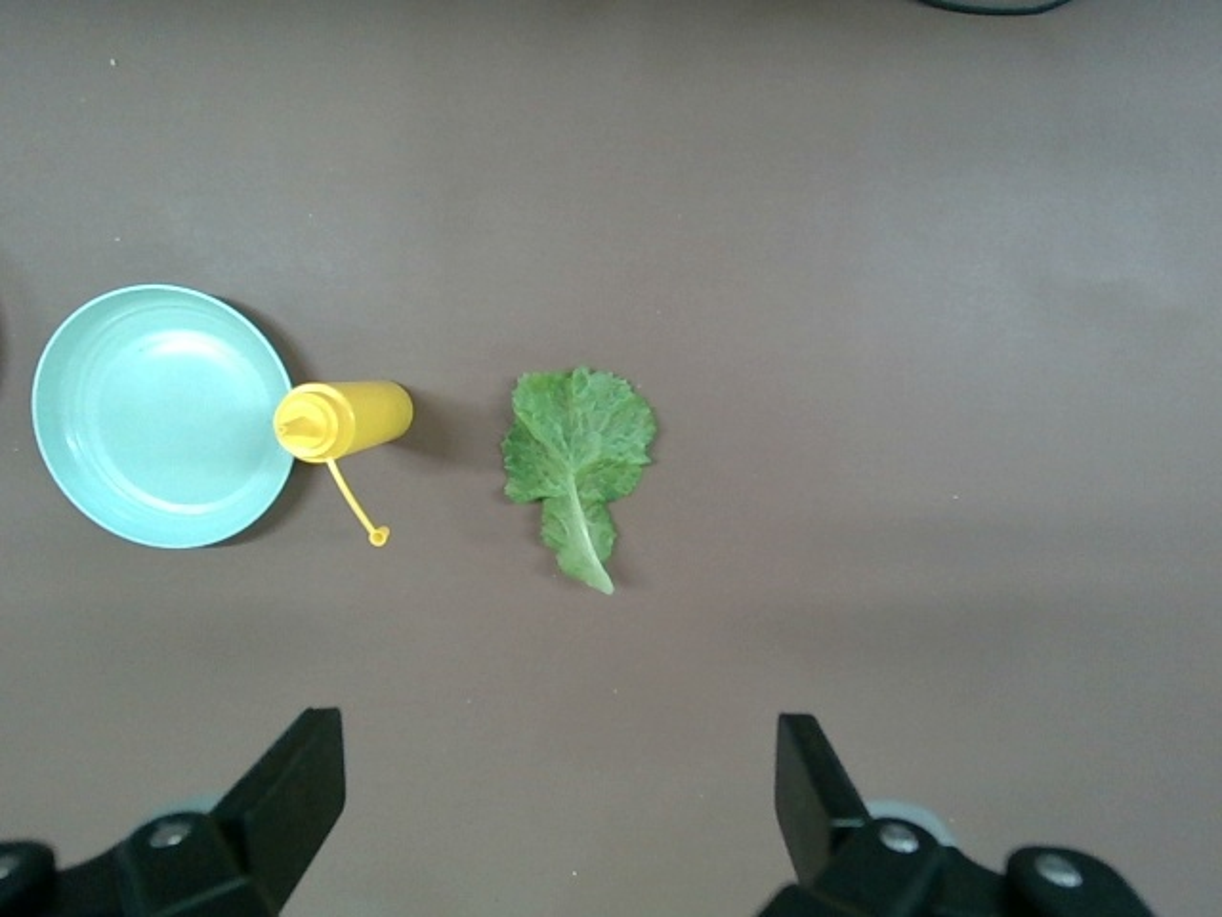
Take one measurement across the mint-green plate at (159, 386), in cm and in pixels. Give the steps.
True size ≈ 19.8 cm
Edge pixels: (162, 285), (162, 545)
Apparent size = 545 − 285 = 260 px
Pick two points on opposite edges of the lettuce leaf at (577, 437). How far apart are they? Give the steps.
True size ≈ 14.1 cm
Edge pixels: (546, 545), (597, 371)
Apparent size = √((597 − 546)² + (545 − 371)²) = 181 px
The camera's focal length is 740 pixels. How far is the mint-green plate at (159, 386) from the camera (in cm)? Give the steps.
Distance from the camera = focal length × true size / apparent size = 740 × 19.8 / 260 = 56.4 cm
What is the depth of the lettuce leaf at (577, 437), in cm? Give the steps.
Distance from the camera = focal length × true size / apparent size = 740 × 14.1 / 181 = 57.6 cm
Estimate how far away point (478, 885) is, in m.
0.63
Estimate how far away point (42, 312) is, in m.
0.57
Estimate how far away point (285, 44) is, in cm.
53.8
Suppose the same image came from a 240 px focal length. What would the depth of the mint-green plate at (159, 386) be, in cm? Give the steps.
Distance from the camera = focal length × true size / apparent size = 240 × 19.8 / 260 = 18.3 cm
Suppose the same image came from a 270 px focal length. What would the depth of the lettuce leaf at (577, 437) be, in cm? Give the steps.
Distance from the camera = focal length × true size / apparent size = 270 × 14.1 / 181 = 21.0 cm
